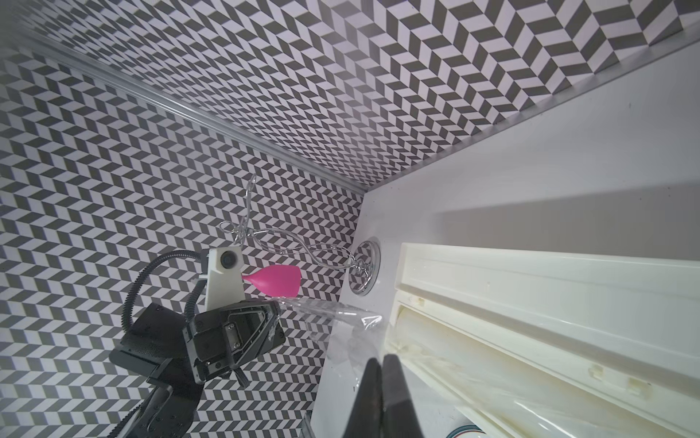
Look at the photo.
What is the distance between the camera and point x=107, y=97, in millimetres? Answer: 585 millimetres
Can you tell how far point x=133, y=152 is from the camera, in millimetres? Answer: 609 millimetres
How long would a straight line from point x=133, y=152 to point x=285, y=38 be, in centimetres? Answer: 50.4 centimetres
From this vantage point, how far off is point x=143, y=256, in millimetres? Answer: 614 millimetres
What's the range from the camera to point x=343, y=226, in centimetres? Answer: 88.1 centimetres
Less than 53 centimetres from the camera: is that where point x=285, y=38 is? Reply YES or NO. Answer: YES
